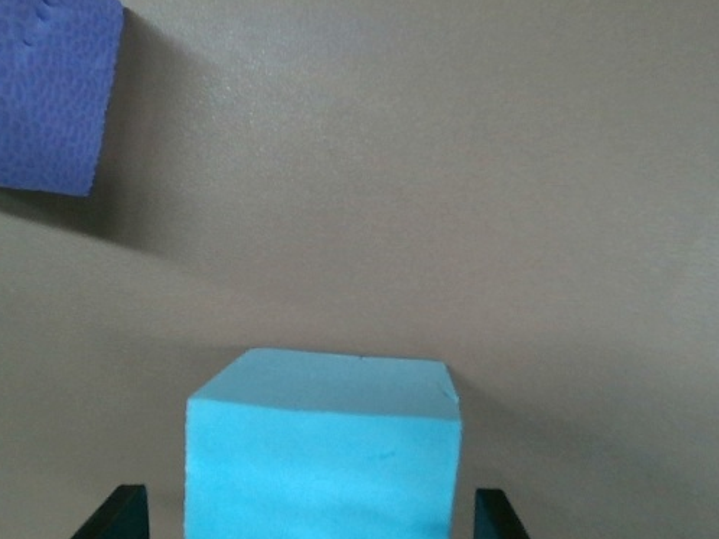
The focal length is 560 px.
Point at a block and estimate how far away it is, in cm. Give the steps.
Location: (322, 457)
Opposite edges: (186, 493), (452, 500)
Apparent size = sqrt((452 - 186)^2 + (500 - 493)^2) = 266 px
True size: about 5.9 cm
Depth = focal length * true size / apparent size = 560 * 5.9 / 266 = 12.4 cm
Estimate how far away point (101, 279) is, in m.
0.182
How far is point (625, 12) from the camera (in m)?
0.161
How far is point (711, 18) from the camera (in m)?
0.159
